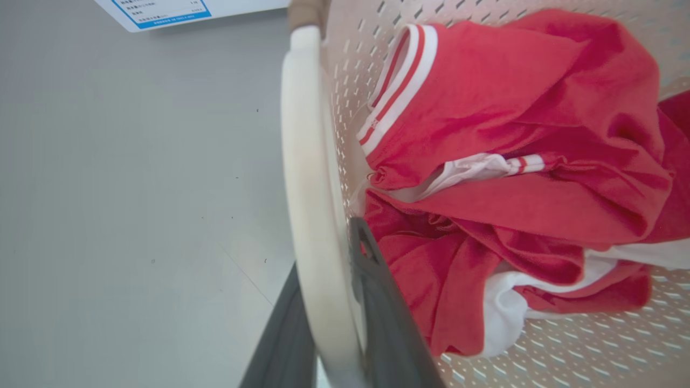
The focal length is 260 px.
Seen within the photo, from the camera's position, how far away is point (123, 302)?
21.9 cm

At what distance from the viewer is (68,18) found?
0.23m

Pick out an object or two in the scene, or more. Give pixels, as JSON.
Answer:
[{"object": "white loop handle", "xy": [305, 188]}]

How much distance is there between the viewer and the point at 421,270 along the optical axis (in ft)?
0.50

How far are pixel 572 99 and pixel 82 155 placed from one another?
372 mm

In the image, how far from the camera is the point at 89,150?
22.6 cm

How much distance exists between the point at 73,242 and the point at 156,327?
106 millimetres

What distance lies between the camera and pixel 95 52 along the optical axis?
0.23 metres

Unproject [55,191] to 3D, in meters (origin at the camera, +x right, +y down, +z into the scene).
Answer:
(-0.255, -0.013, 0.224)

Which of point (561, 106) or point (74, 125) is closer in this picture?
point (561, 106)

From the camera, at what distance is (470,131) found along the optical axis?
0.16m

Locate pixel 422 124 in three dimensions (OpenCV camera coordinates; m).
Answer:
(0.043, -0.045, 0.148)

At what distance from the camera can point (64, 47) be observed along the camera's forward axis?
227 millimetres

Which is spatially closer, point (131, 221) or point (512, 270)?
point (512, 270)

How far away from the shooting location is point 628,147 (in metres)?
0.15

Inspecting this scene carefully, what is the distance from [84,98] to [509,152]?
13.59 inches

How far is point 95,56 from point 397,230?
0.995 ft
